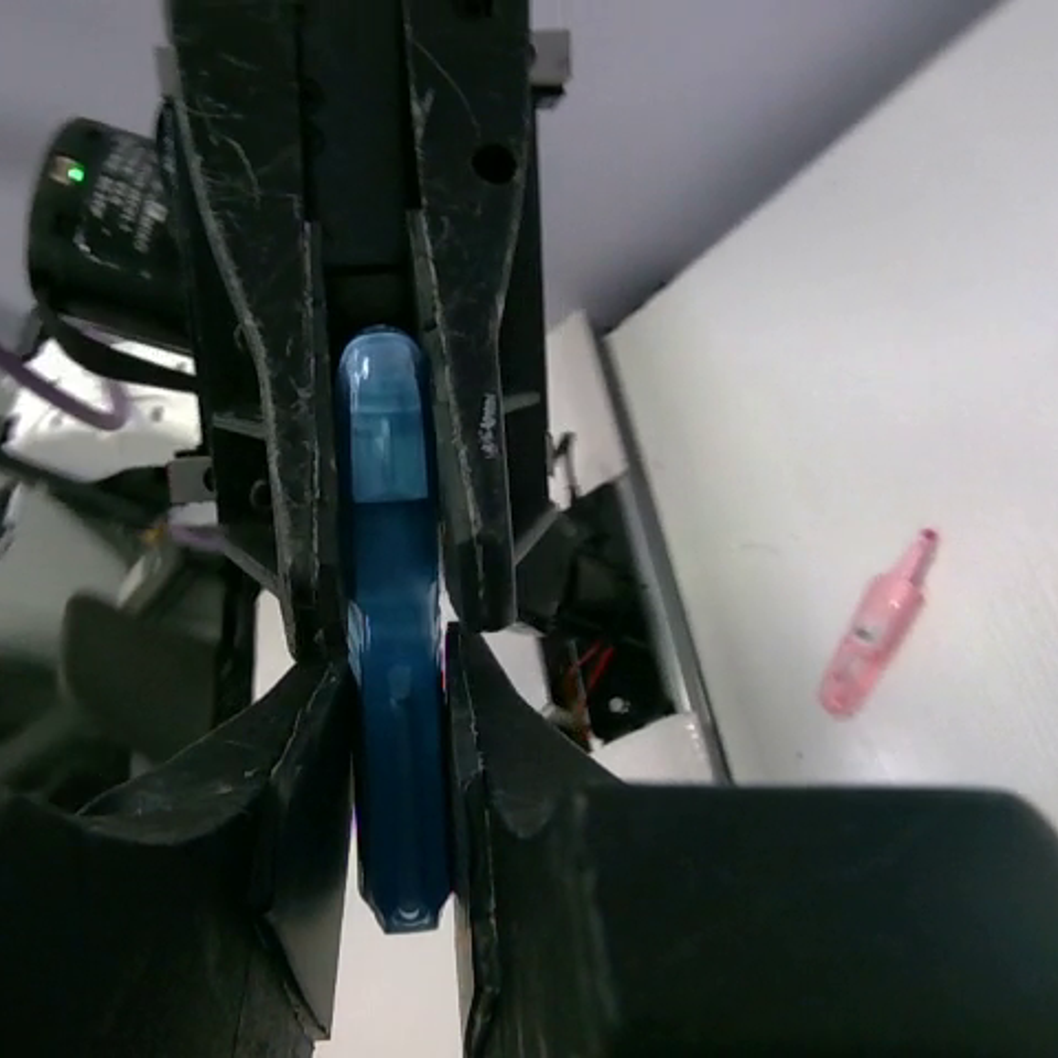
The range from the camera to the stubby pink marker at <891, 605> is 0.483 m.
